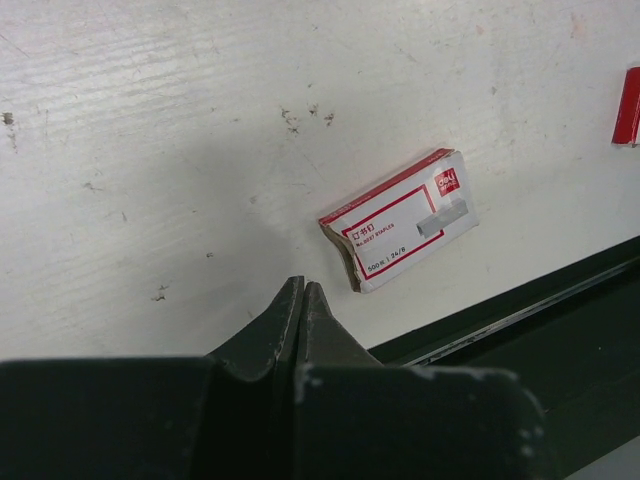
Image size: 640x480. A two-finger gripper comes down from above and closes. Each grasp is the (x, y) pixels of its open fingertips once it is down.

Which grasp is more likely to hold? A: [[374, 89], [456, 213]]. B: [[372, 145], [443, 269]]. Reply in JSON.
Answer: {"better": "B", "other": "finger_hits_object"}

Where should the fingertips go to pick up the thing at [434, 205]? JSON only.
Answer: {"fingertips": [[375, 159], [422, 272]]}

